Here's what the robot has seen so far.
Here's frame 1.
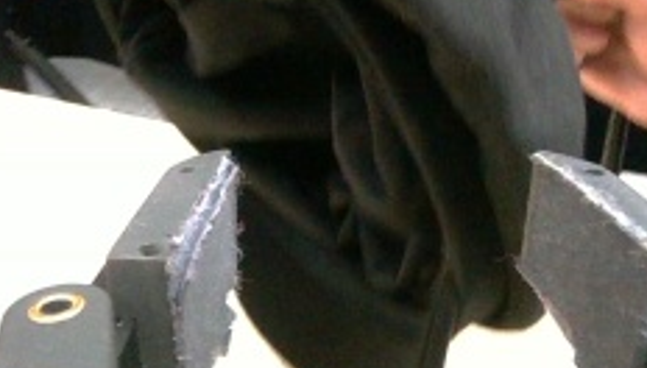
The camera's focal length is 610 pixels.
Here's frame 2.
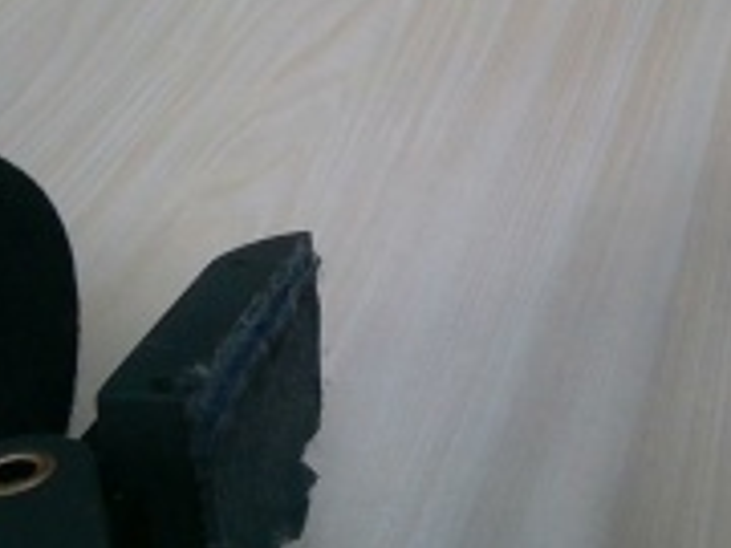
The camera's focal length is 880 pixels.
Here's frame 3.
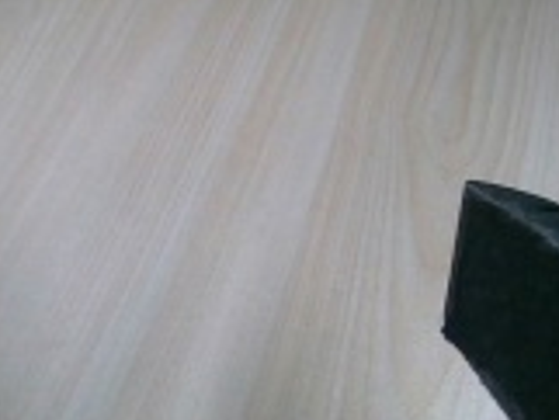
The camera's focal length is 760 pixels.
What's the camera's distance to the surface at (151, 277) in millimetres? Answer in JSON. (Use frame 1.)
{"estimate_mm": 72}
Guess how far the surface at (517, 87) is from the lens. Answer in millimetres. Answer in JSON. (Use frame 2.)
{"estimate_mm": 287}
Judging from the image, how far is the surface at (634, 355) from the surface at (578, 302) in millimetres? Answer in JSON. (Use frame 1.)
{"estimate_mm": 14}
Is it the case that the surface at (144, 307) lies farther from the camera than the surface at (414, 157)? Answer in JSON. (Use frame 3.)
{"estimate": false}
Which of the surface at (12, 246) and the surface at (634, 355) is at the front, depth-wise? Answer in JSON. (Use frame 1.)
{"estimate": "surface at (634, 355)"}
